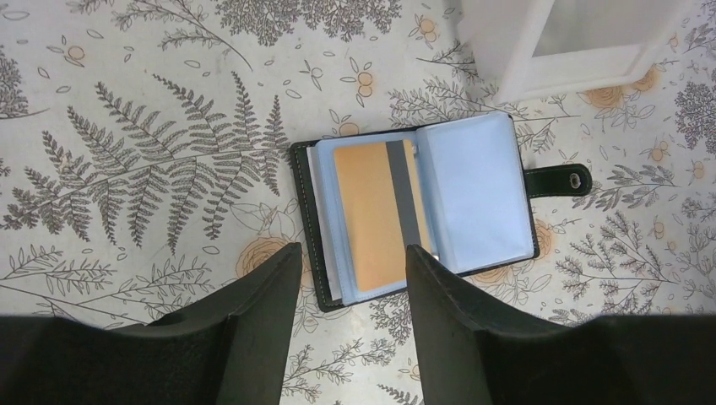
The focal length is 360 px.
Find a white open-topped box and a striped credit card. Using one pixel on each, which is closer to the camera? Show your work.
White open-topped box: pixel (580, 37), depth ≈ 27.6 cm
Striped credit card: pixel (383, 210), depth ≈ 22.1 cm
Comparison: 22.1 < 27.6
Answer: striped credit card
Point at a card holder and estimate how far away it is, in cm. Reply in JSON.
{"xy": [558, 180], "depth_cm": 24.1}
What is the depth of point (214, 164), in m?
0.211
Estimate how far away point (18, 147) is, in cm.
18.7
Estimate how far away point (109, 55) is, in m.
0.199
